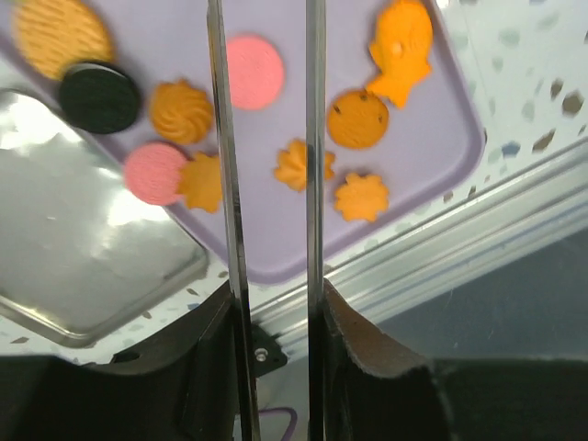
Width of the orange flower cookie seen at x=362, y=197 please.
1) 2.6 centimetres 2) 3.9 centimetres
2) 3.9 centimetres
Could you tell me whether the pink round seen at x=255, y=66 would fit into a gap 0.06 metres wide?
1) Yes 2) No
1) Yes
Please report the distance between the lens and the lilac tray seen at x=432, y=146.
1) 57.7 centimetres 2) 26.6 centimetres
2) 26.6 centimetres
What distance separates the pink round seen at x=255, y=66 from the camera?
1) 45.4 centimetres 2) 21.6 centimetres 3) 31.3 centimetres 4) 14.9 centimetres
2) 21.6 centimetres
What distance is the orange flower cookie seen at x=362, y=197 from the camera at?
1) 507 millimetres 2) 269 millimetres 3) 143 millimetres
2) 269 millimetres
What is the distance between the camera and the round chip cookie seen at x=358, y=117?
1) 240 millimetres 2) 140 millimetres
1) 240 millimetres
